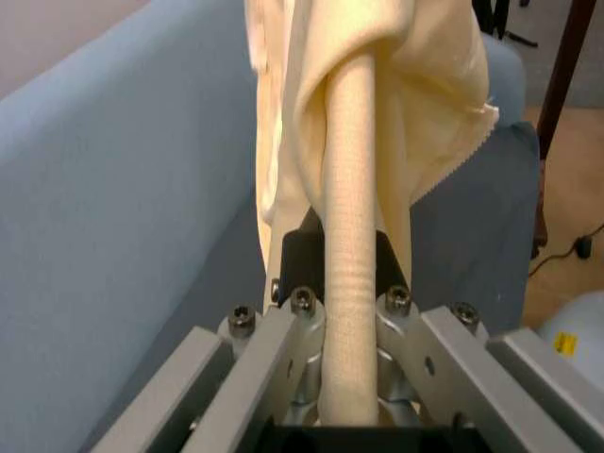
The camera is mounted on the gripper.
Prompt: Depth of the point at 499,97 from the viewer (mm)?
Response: ~645 mm

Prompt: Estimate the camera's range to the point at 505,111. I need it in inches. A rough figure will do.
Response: ~26 in

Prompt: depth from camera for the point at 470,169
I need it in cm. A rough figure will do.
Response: ~63 cm

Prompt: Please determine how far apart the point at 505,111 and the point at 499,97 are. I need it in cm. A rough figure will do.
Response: ~3 cm

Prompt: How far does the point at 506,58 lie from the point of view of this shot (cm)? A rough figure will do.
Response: ~62 cm

